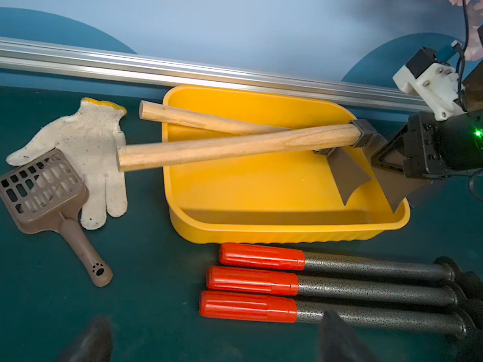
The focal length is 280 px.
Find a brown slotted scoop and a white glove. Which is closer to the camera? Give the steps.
Brown slotted scoop: at (44, 192), depth ≈ 33.5 cm
White glove: at (86, 133), depth ≈ 41.9 cm
Compare the depths: 33.5 < 41.9
Closer to the camera: brown slotted scoop
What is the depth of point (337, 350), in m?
0.077
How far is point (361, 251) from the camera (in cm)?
41.7
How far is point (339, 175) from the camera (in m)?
0.482
